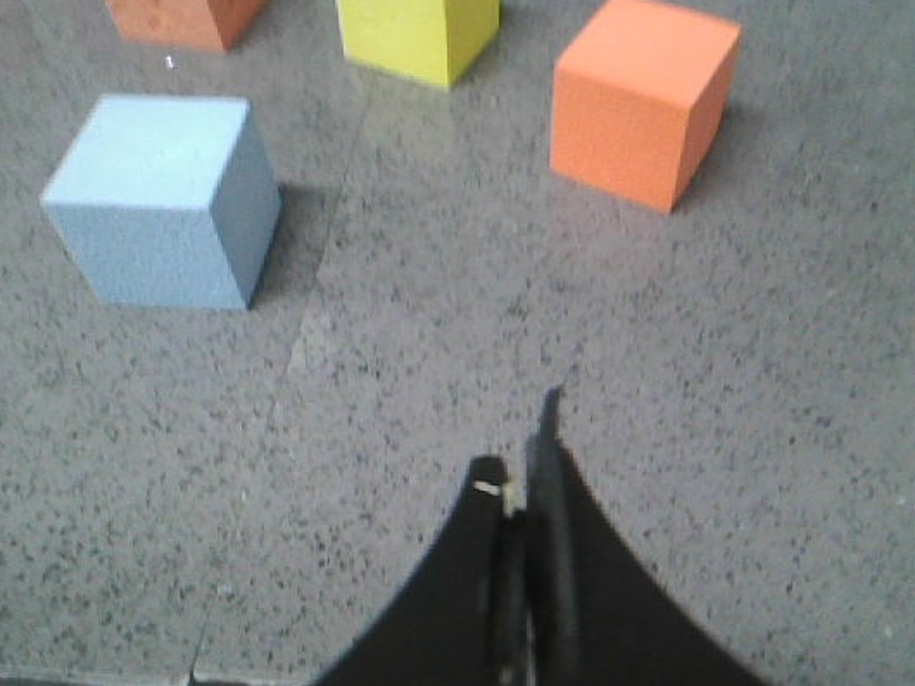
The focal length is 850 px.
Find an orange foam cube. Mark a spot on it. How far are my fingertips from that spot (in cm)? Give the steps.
Where the fingertips would meet: pixel (528, 519), depth ≈ 11.7 cm
Orange foam cube: pixel (644, 73), depth ≈ 34.0 cm
Ahead = object depth - fingertip depth = 34.0 - 11.7 = 22.3 cm
Right of the fingertips ≈ 5.2 cm
Down from the fingertips ≈ -11.7 cm
Distance = √(ahead² + right² + down²) = √(22.3² + 5.2² + (-11.7)²) = 25.7 cm
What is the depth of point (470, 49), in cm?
43.6
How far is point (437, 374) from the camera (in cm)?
32.0
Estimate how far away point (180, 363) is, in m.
0.32
